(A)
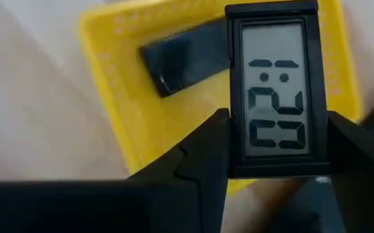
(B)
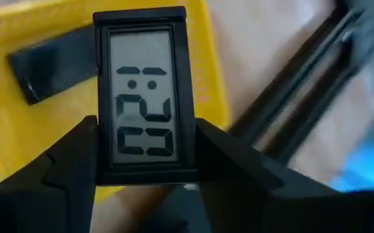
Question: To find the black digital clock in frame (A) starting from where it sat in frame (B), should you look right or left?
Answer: right

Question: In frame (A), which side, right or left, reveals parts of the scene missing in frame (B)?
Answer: left

